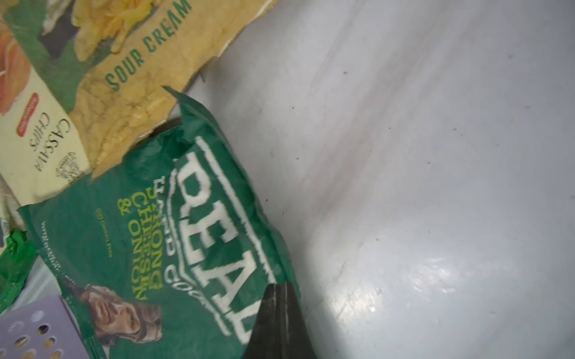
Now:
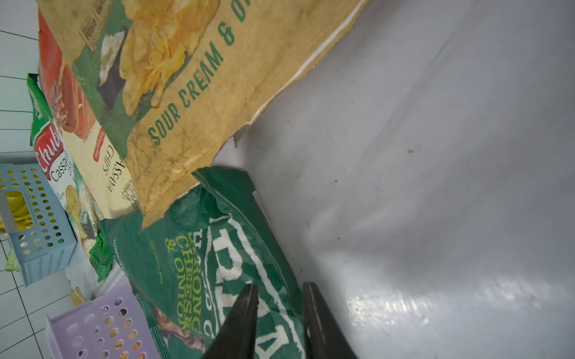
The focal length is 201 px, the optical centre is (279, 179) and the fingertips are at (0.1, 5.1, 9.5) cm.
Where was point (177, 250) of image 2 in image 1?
[132, 211]
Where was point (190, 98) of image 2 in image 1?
[156, 43]
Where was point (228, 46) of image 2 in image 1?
out of view
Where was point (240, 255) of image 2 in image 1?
[208, 176]
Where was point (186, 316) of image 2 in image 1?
[143, 276]
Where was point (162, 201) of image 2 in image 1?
[118, 149]
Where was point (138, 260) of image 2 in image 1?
[78, 237]
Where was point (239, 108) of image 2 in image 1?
[207, 48]
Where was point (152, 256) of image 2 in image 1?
[98, 228]
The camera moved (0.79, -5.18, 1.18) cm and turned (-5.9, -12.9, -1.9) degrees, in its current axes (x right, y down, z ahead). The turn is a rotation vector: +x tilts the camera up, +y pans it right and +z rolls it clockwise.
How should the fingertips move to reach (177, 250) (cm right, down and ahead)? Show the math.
In image 1: (132, 211)
Lens distortion: small
Corrected for the turn = (132, 211) rotated by (5.9, 12.9, 1.9) degrees = (193, 184)
Disparity in y = 184 - 250 = -66 px
Pixels from centre = 184 - 179 = 5 px
Depth = (focal length * move down - pixels from centre * move ahead) / disparity = (201 * (-5.18) - 5 * 1.18) / (-66) = (-1041.18 - 5.9) / (-66) = -1047.08 / (-66) = 15.9 cm
Right of the camera ≈ -8.1 cm
Down from the camera ≈ 5.2 cm
From the fingertips = (right, down, depth) - fingertips = (-8.1, 5.2, 15.9) - (0.1, 5.1, 9.5) = (-8.2, 0.1, 6.4) cm
Between the fingers? no
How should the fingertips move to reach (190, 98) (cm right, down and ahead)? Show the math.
In image 1: (156, 43)
Lens distortion: small
Corrected for the turn = (156, 43) rotated by (5.9, 12.9, 1.9) degrees = (210, 24)
Disparity in y = 24 - 98 = -74 px
Pixels from centre = 24 - 179 = -155 px
Depth = (focal length * move down - pixels from centre * move ahead) / disparity = (201 * (-5.18) - (-155) * 1.18) / (-74) = (-1041.18 - (-182.9)) / (-74) = -858.28 / (-74) = 11.6 cm
Right of the camera ≈ -5.1 cm
Down from the camera ≈ -4.4 cm
From the fingertips = (right, down, depth) - fingertips = (-5.1, -4.4, 11.6) - (0.1, 5.1, 9.5) = (-5.2, -9.5, 2.1) cm
Between the fingers? no
